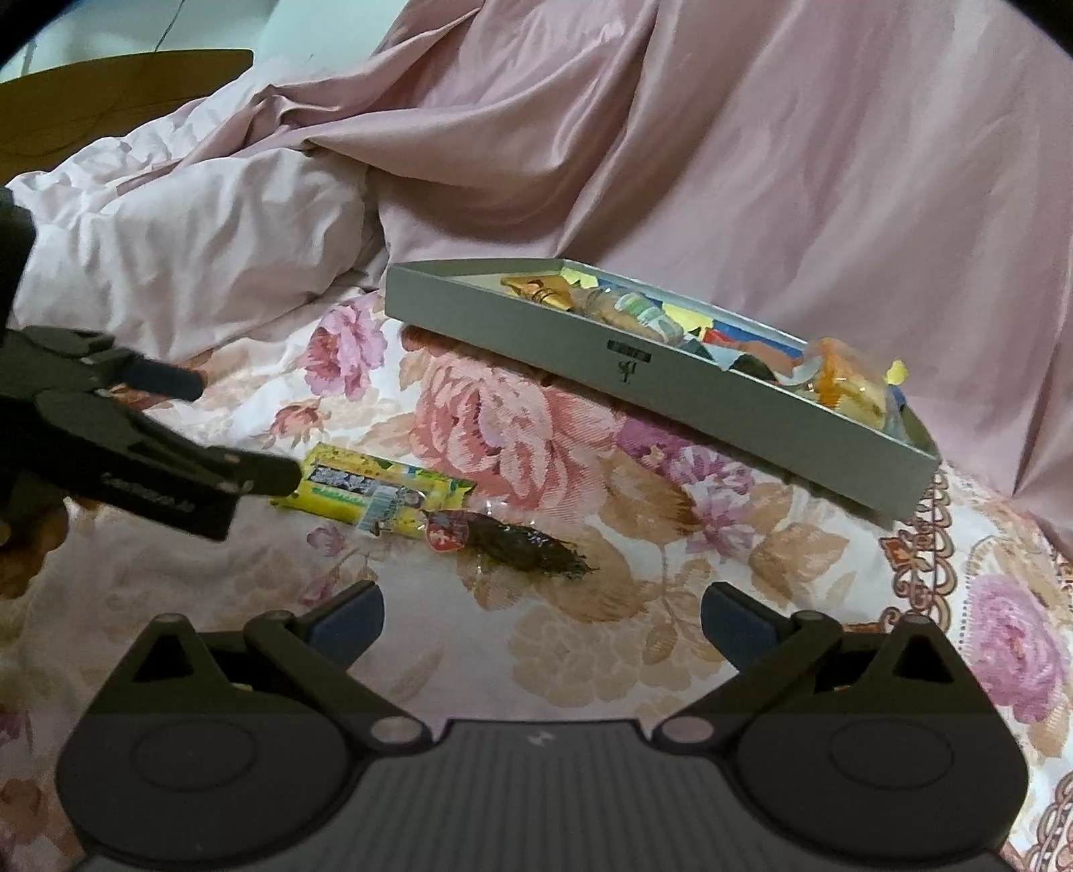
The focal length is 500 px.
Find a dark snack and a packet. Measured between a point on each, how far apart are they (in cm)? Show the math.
Dark snack: pixel (516, 544), depth ≈ 24.8 cm
Packet: pixel (376, 493), depth ≈ 26.0 cm
Gap in the image plane ≈ 8.1 cm
Depth gap = 26.0 - 24.8 = 1.2 cm
Total distance = √(gap in the image plane² + depth gap²) = √(8.1² + 1.2²) = 8.2 cm
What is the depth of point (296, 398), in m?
0.34
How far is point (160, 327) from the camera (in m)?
0.30
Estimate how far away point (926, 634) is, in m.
0.07
